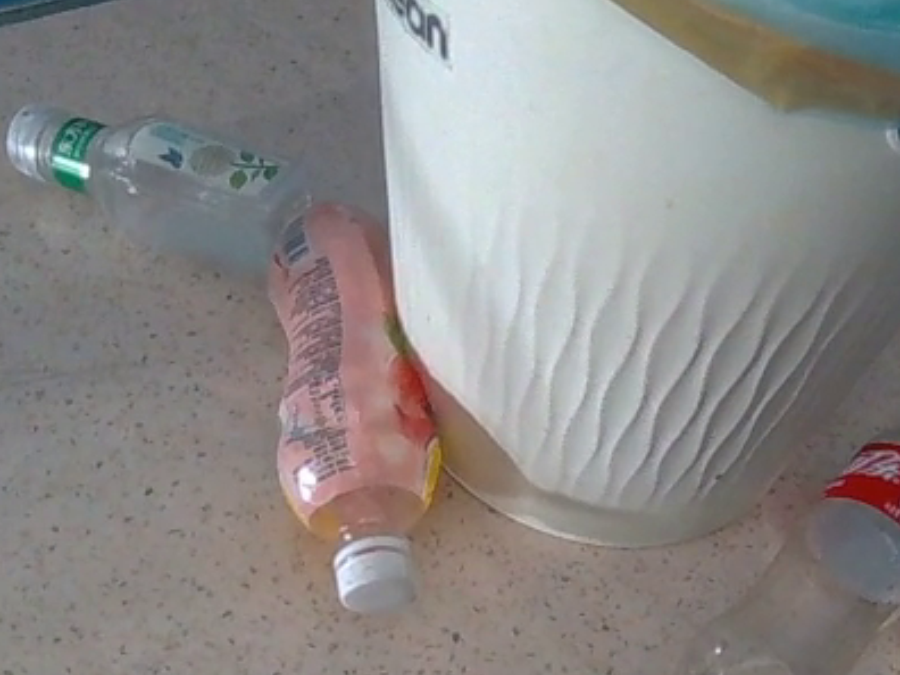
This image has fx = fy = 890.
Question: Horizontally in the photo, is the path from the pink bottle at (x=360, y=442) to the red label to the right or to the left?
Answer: right

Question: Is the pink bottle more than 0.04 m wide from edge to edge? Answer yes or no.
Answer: Yes.

